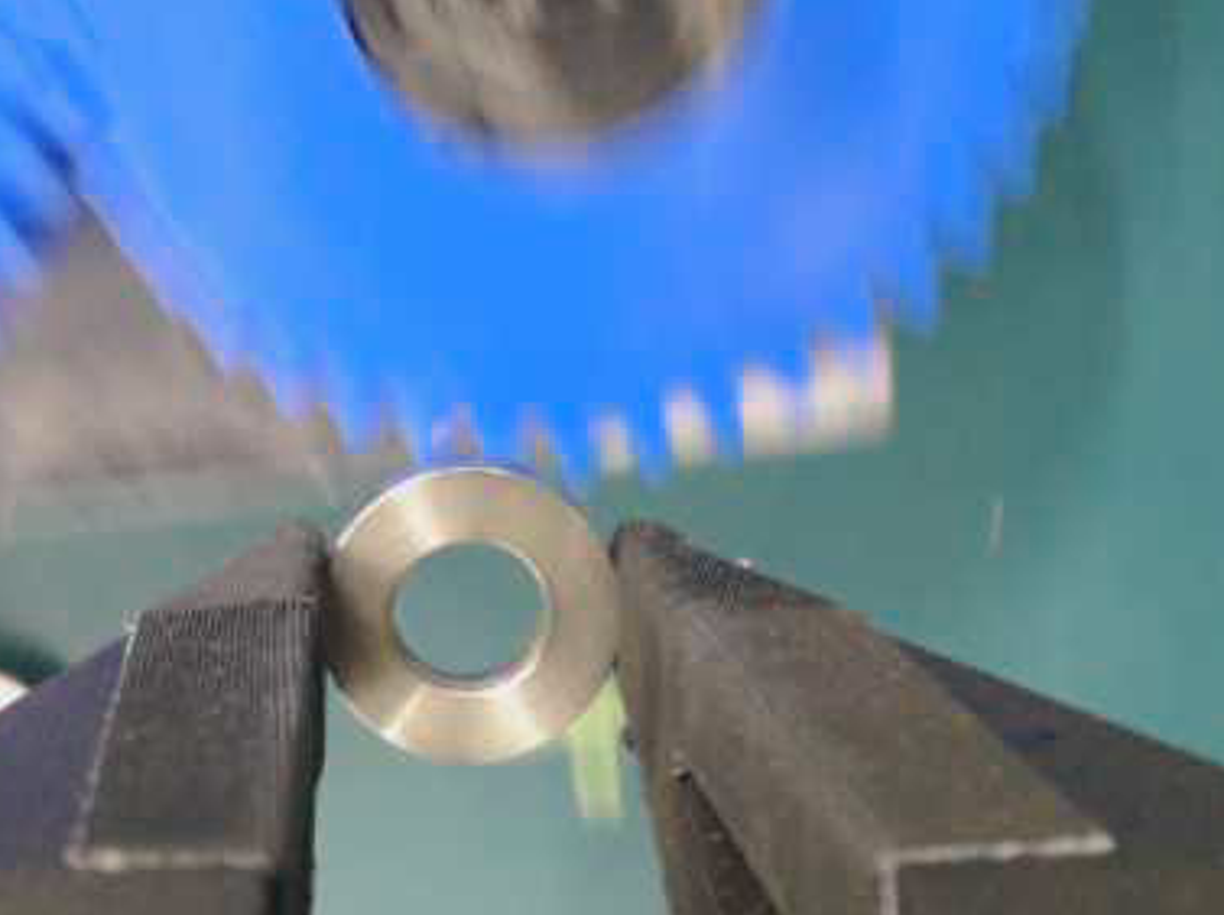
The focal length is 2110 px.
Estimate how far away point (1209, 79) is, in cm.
23.6
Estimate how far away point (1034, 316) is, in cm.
24.4
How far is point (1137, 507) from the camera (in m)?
0.250
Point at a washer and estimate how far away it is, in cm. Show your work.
Location: (452, 718)
Opposite edges: (474, 468), (474, 760)
Size in the image = 760 - 468 = 292 px
True size: about 2.3 cm
Distance = focal length * true size / size in the image = 2110 * 2.3 / 292 = 16.6 cm
